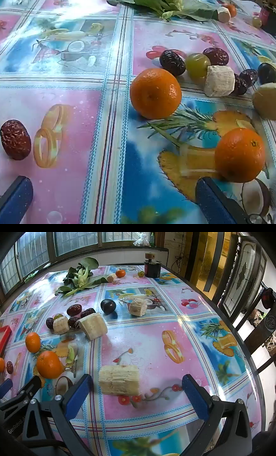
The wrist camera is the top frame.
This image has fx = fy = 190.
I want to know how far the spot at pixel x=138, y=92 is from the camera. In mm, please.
I'd estimate 122 millimetres.
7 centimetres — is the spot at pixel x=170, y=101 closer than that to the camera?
No.
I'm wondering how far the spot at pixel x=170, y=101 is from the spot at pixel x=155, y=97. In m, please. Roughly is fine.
roughly 0.01 metres
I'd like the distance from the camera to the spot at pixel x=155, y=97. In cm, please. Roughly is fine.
It's 12 centimetres away.
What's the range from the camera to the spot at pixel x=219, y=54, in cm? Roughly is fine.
18 centimetres, roughly.
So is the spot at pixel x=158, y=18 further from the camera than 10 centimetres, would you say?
Yes.
